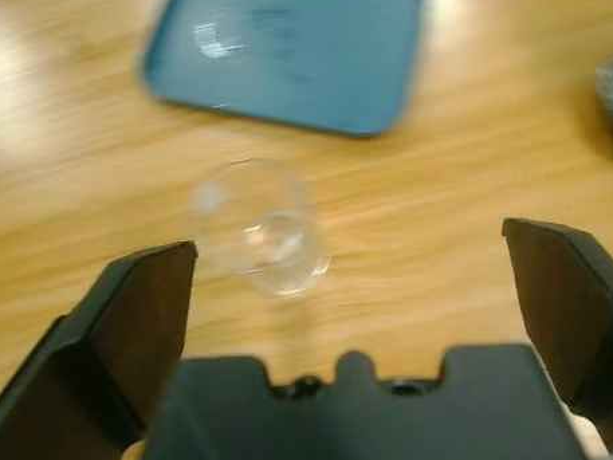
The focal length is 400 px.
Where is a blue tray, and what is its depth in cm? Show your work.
Position in the image: (294, 38)
Endpoints: (165, 11), (412, 56)
Size in pixels = √((412 − 165)² + (56 − 11)²) = 251 px
Actual size ≈ 23.6 cm
Depth = focal length × actual size / size in pixels = 400 × 23.6 / 251 = 37.6 cm
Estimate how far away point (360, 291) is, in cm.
30.0
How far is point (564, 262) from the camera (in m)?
0.088
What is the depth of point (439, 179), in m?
0.314
